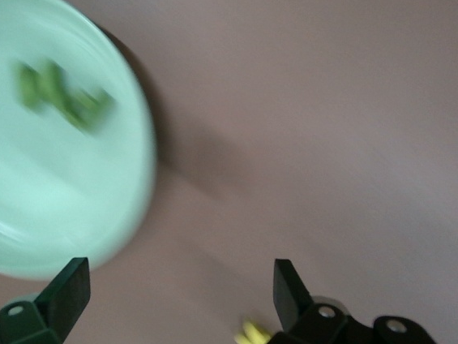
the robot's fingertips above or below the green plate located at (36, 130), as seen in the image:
below
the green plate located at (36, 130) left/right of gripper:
left
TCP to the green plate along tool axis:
7.2 cm
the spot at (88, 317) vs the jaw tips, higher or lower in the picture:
lower
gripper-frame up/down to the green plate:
7.6 cm up
